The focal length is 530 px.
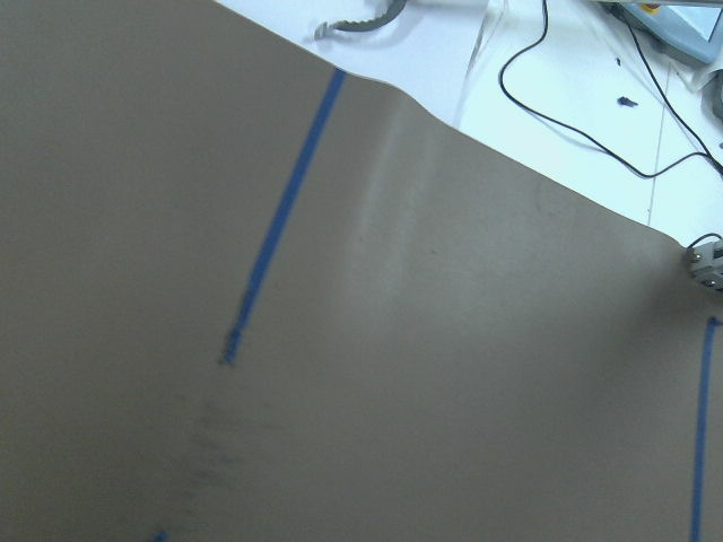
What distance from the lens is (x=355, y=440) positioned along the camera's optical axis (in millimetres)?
362

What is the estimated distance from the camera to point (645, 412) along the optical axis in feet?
1.453

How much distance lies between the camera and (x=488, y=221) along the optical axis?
442 mm

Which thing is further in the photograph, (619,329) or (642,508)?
(619,329)

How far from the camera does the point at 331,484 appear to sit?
349 mm

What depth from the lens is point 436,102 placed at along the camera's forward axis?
22.44 inches

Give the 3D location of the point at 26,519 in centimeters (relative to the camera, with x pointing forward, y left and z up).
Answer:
(29.3, 18.9, -13.8)

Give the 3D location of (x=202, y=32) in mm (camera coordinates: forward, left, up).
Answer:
(402, 122, 186)

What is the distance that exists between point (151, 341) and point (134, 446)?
6.4 centimetres

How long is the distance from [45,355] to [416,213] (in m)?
0.275

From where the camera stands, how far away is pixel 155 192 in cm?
36.1

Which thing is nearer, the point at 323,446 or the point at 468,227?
the point at 323,446

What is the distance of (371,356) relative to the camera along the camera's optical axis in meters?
0.380

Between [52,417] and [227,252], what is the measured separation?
146 mm

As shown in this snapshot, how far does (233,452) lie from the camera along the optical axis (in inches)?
13.21

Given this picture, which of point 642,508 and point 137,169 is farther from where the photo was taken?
point 642,508

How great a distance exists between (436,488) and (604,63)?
0.596 m

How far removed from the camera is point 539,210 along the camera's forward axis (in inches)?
18.17

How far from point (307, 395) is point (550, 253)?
0.243 m

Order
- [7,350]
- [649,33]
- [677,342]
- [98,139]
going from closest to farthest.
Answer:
[7,350] → [98,139] → [677,342] → [649,33]

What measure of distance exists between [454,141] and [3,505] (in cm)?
40.4

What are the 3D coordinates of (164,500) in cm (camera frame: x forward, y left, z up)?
(31.7, 11.9, -13.7)

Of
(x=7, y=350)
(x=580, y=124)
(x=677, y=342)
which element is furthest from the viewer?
(x=580, y=124)
